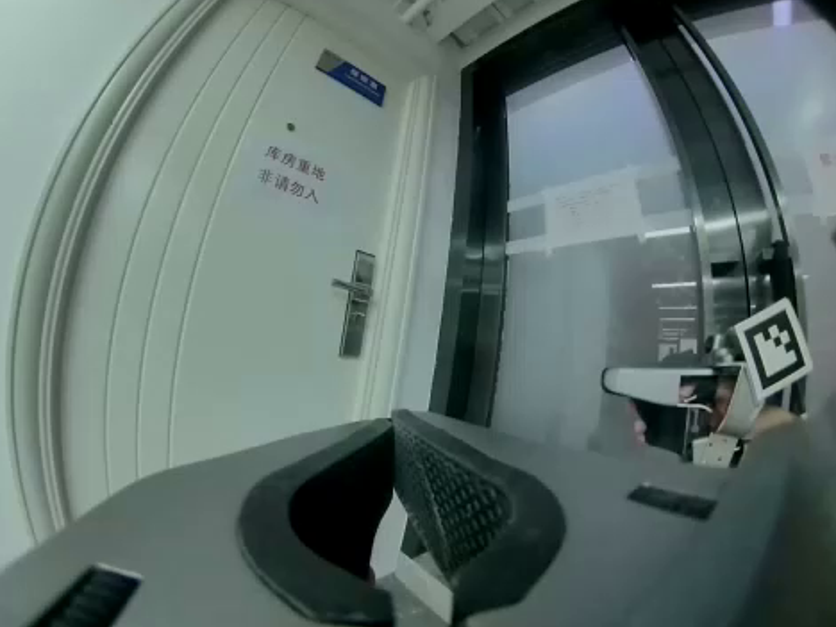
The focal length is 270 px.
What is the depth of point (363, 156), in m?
0.91
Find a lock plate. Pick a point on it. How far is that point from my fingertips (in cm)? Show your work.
Where the fingertips would meet: at (408, 410), depth ≈ 11.0 cm
Lock plate: at (352, 300), depth ≈ 84.3 cm
Ahead = object depth - fingertip depth = 84.3 - 11.0 = 73.3 cm
Right of the fingertips ≈ -12.6 cm
Down from the fingertips ≈ -0.8 cm
Total distance = √(ahead² + right² + down²) = √(73.3² + (-12.6)² + (-0.8)²) = 74.4 cm
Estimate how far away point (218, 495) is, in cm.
5.1
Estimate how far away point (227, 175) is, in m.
0.63
